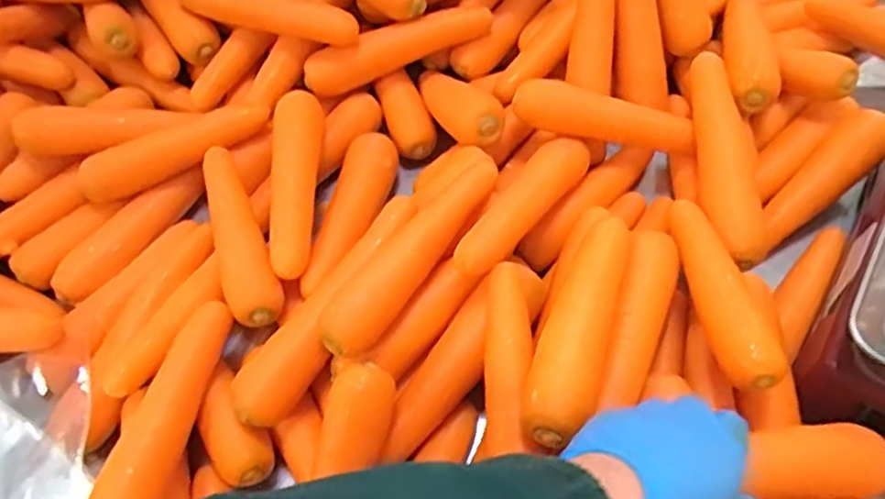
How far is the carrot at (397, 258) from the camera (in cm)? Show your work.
Edges: (484, 156), (329, 352)
True span ≈ 18.3 cm
Span in pixels = √((484 - 329)² + (352 - 156)²) = 250 px
Focal length ≈ 700 px
Distance = focal length · true span / span in pixels = 700 · 18.3 / 250 = 51.2 cm
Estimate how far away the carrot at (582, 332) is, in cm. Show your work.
Edges: (610, 216), (546, 448)
True span ≈ 15.7 cm
Span in pixels = √((610 - 546)² + (448 - 216)²) = 241 px
Distance = focal length · true span / span in pixels = 700 · 15.7 / 241 = 45.6 cm
